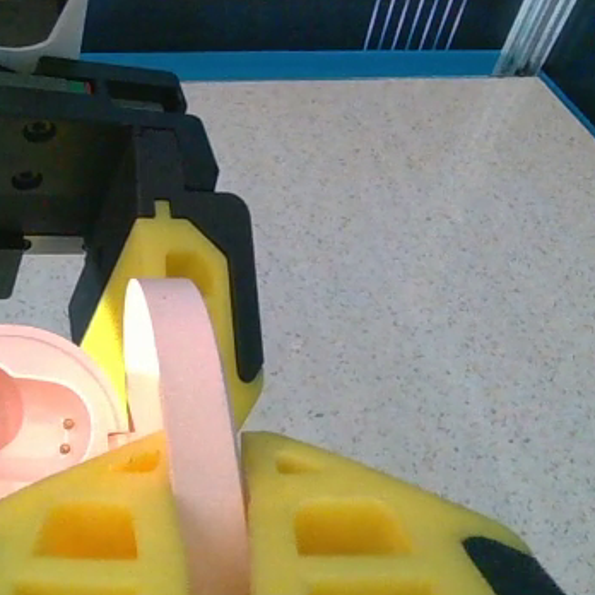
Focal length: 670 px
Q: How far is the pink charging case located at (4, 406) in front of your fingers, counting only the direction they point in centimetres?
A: approx. 1.4 cm
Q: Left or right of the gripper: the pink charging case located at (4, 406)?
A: left
